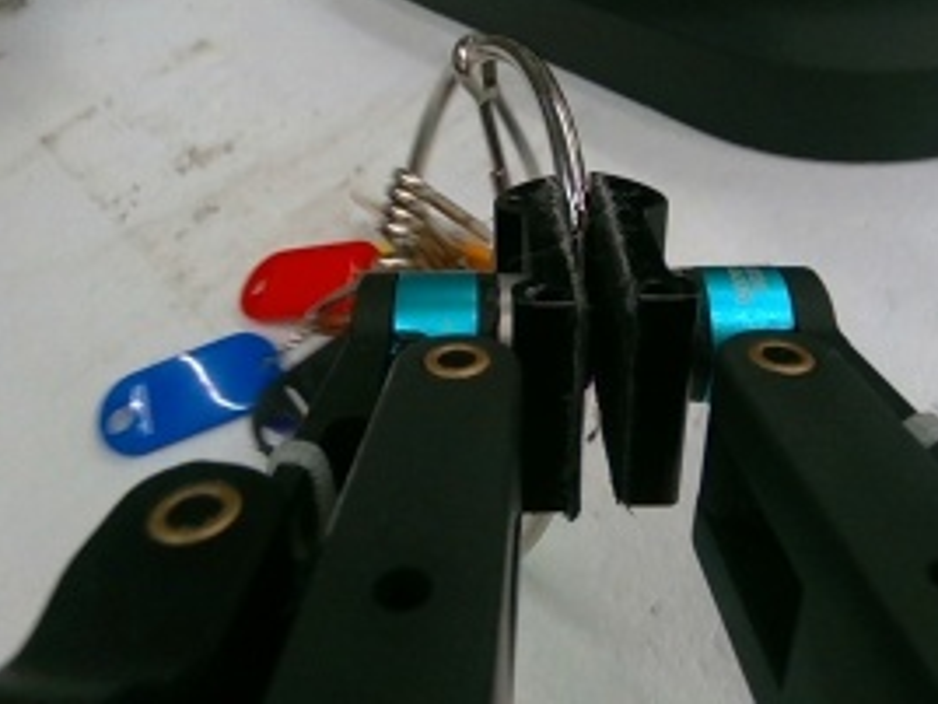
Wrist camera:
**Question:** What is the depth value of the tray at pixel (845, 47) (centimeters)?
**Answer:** 23.1 cm

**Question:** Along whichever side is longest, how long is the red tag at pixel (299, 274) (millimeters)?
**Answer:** 33 mm

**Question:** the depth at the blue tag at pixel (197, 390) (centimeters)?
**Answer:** 19.0 cm

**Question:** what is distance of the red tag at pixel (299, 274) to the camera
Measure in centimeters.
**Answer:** 20.5 cm

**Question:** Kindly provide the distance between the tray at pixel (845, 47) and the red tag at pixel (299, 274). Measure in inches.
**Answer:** 6.9 in

